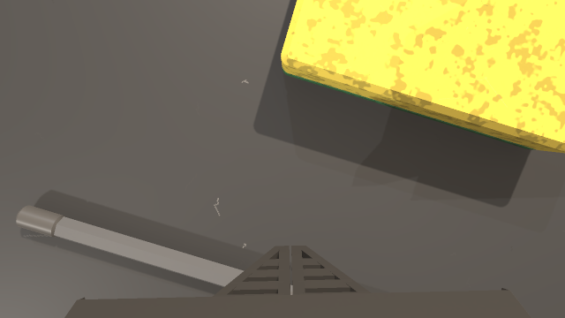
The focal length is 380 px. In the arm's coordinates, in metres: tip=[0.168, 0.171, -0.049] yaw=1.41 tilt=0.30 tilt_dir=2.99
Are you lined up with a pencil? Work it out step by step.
Pencil: at (125, 246)
Spot straight below the gripper: (290, 231)
Error right in the picture ≈ -0.059 m
Error up in the picture ≈ -0.001 m
Picture right, in the arm's axes = (cos(yaw), sin(yaw)) = (cos(1.41), sin(1.41)) = (0.160, 0.987)
Picture up, in the arm's axes = (-sin(yaw), cos(yaw)) = (-0.987, 0.160)
Move = error right × picture right + error up × picture up = -0.059 × (0.160, 0.987) + (-0.001) × (-0.987, 0.160) = (-0.008, -0.058) m
Goal = tip + move = (0.168, 0.171) + (-0.008, -0.058) = (0.160, 0.113) m
Distance to move = √((-0.008)² + (-0.058)²) = 0.059 m
Lined up (within 0.02 m)? 0.059 ≥ 0.02, so no
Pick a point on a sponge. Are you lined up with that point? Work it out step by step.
Sponge: at (441, 61)
Spot straight below the gripper: (290, 231)
Error right in the picture ≈ 0.046 m
Error up in the picture ≈ 0.056 m
Picture right, in the arm's axes = (cos(yaw), sin(yaw)) = (cos(1.41), sin(1.41)) = (0.160, 0.987)
Picture up, in the arm's axes = (-sin(yaw), cos(yaw)) = (-0.987, 0.160)
Move = error right × picture right + error up × picture up = 0.046 × (0.160, 0.987) + 0.056 × (-0.987, 0.160) = (-0.048, 0.054) m
Goal = tip + move = (0.168, 0.171) + (-0.048, 0.054) = (0.120, 0.225) m
Distance to move = √((-0.048)² + 0.054²) = 0.072 m
Lined up (within 0.02 m)? 0.072 ≥ 0.02, so no
